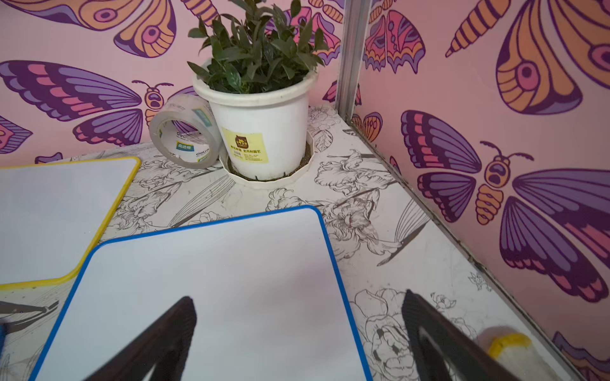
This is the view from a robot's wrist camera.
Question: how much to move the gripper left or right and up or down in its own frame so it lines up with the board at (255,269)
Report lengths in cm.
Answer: Left: 6 centimeters; down: 11 centimeters.

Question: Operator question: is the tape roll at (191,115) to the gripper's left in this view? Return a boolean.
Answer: True

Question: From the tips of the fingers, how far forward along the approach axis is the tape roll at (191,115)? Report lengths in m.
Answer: 0.26 meters.

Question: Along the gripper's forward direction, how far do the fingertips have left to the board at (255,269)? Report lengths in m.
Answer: 0.13 meters.

